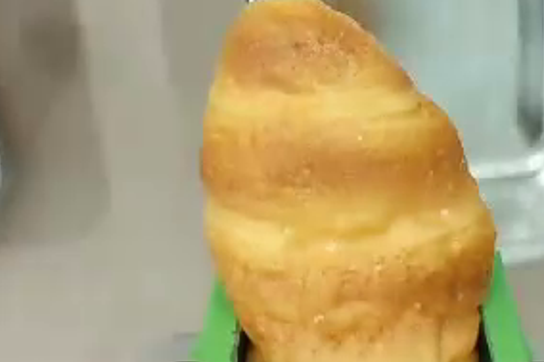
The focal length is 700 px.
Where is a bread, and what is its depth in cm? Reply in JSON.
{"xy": [349, 221], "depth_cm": 10.6}
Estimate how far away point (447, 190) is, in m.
0.11
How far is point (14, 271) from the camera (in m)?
0.29
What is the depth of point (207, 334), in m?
0.12
